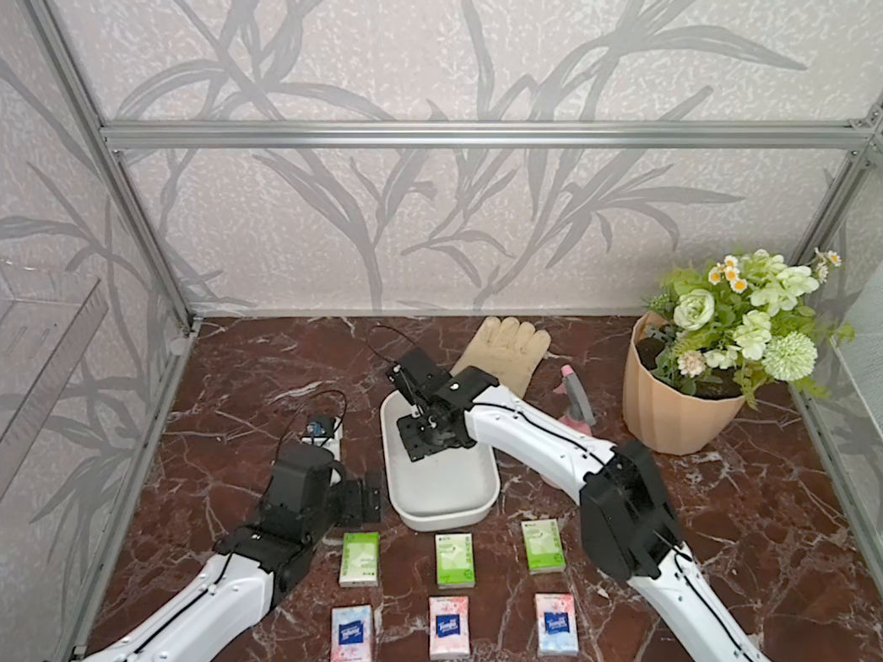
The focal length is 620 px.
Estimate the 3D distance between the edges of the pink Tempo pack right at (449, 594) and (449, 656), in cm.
7.6
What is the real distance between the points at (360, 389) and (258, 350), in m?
0.226
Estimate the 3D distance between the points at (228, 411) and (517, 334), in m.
0.545
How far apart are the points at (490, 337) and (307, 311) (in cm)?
37.9
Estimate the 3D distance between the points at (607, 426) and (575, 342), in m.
0.198
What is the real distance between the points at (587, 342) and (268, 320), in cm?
62.8
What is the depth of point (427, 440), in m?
0.894
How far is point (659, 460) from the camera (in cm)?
102.4
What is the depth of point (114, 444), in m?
1.035
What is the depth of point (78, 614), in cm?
91.2
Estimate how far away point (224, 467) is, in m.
1.014
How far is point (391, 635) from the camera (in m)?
0.843
